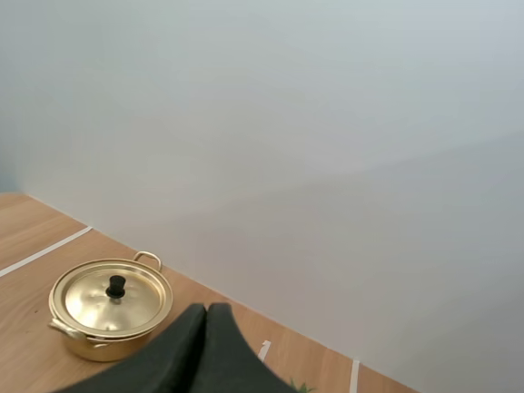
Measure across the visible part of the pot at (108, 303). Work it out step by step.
Real size ~ 17.0 cm
Edges: (51, 321), (172, 297)
Size in pixels = sqrt((172 - 51)**2 + (321 - 297)**2) = 123 px
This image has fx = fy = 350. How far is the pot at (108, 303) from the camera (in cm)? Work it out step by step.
Depth = focal length * real size / size in pixels = 350 * 17.0 / 123 = 48.4 cm
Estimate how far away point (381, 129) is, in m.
0.502
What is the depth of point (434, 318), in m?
0.575
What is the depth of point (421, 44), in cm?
45.0
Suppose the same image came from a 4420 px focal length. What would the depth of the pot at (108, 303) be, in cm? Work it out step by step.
Depth = focal length * real size / size in pixels = 4420 * 17.0 / 123 = 610.9 cm
